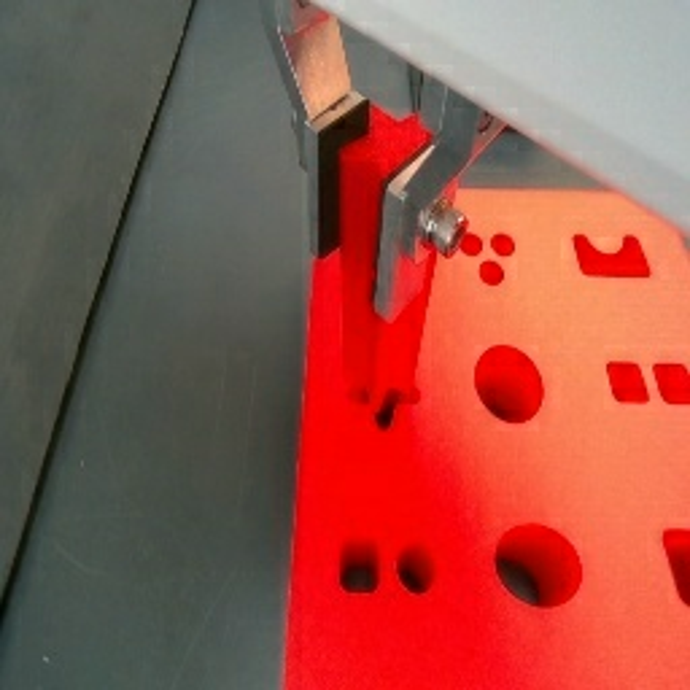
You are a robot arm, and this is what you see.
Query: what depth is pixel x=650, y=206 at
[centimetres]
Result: 6.3 centimetres, roughly.
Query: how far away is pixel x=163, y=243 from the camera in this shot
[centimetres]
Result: It's roughly 34.0 centimetres from the lens.
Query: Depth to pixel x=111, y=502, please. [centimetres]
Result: It's 25.3 centimetres away.
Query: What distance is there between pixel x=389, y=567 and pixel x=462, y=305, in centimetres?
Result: Around 11.9 centimetres, point to point.
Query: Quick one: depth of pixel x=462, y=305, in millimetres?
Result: Pixel x=462, y=305 sits about 244 millimetres away.
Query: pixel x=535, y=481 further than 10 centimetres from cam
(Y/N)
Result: Y
